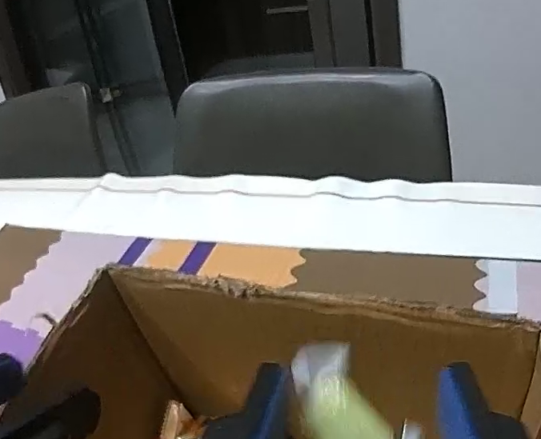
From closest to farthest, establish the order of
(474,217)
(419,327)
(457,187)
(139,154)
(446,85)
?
(419,327), (474,217), (457,187), (446,85), (139,154)

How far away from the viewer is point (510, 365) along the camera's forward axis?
0.626 feet

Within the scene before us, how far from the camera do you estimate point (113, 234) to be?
0.596 metres

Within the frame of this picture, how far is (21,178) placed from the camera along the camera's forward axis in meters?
0.888

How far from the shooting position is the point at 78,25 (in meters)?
1.641

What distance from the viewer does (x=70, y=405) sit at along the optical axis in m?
0.144

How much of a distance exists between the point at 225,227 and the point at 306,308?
1.128 feet

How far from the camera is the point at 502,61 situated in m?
1.107

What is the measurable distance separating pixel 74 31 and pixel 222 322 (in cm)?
175.3

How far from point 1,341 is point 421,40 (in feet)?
3.692

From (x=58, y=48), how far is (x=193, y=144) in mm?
1410

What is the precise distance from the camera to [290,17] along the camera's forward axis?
3178mm

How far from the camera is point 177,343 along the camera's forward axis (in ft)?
0.933

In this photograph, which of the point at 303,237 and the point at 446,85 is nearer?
the point at 303,237

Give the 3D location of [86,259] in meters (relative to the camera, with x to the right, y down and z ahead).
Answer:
(-0.222, 0.045, 0.564)

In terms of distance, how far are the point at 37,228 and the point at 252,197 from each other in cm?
32.7

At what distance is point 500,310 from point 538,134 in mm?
1020

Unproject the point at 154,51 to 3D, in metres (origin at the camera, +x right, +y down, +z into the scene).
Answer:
(-0.415, -0.575, 1.614)

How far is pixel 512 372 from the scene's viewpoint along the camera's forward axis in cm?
19.2

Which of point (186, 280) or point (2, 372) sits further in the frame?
point (186, 280)

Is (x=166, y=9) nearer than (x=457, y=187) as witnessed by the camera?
No

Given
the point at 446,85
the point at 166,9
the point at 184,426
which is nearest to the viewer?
the point at 184,426

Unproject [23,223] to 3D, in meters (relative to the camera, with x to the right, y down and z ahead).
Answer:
(-0.378, 0.002, 0.685)
